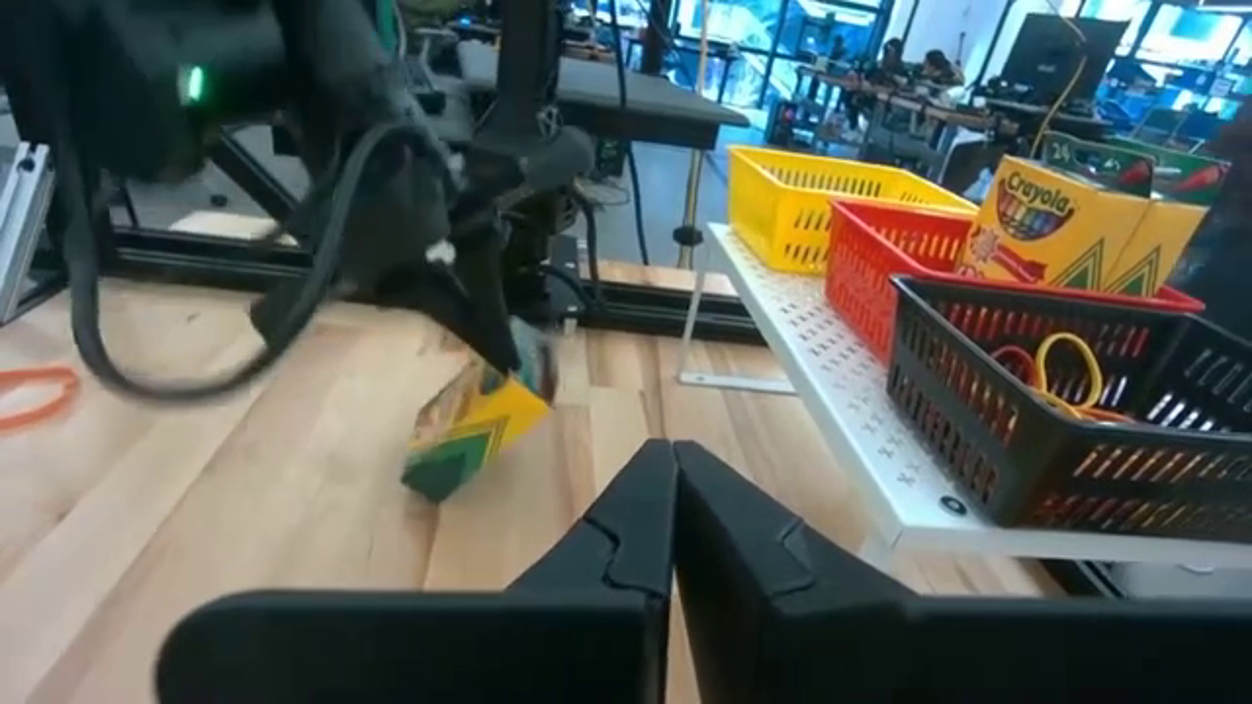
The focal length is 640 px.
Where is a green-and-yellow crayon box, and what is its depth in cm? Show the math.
Position in the image: (1053, 225)
Endpoints: (981, 213), (1120, 255)
Size in the image = sqrt((1120 - 981)^2 + (255 - 213)^2) = 145 px
Actual size: about 6.9 cm
Distance from the camera = focal length * actual size / size in the image = 640 * 6.9 / 145 = 30.5 cm
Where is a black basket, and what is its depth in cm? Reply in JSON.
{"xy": [1149, 478], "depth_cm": 19.4}
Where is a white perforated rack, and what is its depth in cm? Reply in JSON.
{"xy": [836, 374], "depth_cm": 29.9}
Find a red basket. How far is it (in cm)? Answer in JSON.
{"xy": [867, 247], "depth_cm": 32.1}
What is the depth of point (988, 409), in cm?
20.8
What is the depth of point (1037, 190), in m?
0.305
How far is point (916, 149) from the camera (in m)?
3.914
